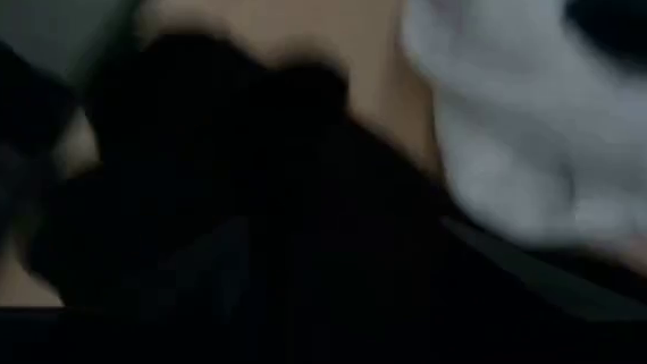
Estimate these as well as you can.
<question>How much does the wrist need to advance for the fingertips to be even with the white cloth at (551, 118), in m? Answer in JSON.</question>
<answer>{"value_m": 0.071}</answer>
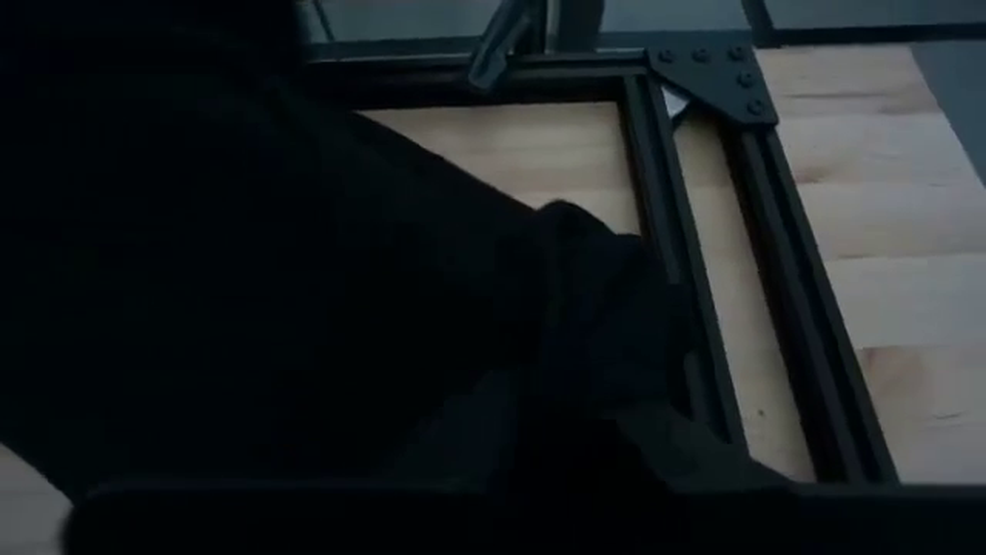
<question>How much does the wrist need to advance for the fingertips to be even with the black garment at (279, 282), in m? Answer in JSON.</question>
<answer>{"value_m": 0.075}</answer>
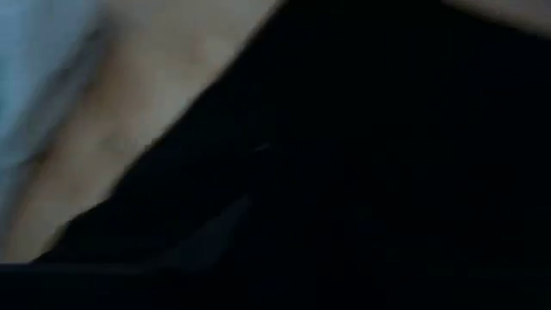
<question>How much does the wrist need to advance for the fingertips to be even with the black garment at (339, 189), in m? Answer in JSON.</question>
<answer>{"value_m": 0.048}</answer>
